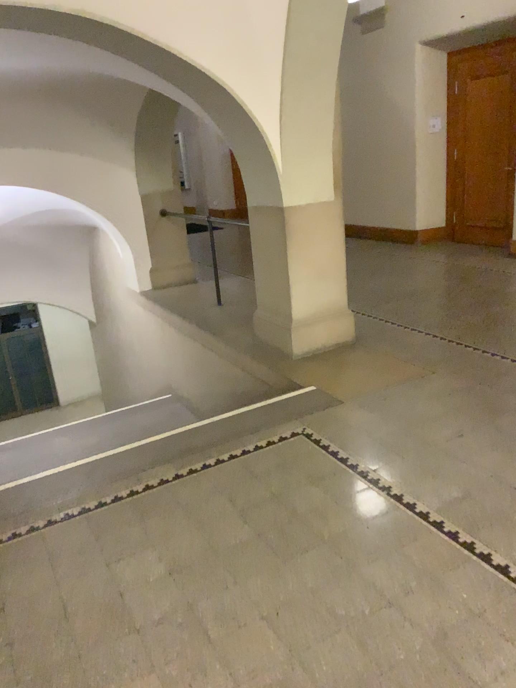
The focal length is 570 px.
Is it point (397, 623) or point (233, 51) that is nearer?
point (397, 623)

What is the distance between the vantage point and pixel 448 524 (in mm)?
2365

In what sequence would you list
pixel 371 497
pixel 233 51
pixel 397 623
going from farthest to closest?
pixel 233 51 > pixel 371 497 > pixel 397 623

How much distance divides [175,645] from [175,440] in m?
1.49

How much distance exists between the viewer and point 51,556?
7.97ft

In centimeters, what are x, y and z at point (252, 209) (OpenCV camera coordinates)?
(-3, -98, 440)

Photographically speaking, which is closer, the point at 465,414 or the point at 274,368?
the point at 465,414

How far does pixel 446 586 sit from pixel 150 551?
3.87 ft

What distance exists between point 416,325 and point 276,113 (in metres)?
2.09

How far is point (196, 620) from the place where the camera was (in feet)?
6.57

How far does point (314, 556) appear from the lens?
2264 mm

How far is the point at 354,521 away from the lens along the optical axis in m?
2.44

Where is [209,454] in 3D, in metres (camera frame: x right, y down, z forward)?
(-0.26, 0.64, 3.10)

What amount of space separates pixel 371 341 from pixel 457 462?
1852 mm

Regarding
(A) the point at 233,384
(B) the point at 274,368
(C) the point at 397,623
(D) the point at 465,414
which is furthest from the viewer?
(A) the point at 233,384

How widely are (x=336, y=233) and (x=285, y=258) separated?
48 cm

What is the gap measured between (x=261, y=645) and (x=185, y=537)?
0.68 meters

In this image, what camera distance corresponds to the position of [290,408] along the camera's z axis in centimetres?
356

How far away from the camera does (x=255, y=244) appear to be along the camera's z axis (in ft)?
14.9

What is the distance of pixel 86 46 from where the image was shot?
145 inches

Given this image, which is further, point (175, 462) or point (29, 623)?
point (175, 462)

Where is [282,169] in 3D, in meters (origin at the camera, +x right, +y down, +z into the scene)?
(0.18, -1.17, 4.01)

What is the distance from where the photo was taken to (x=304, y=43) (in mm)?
3672
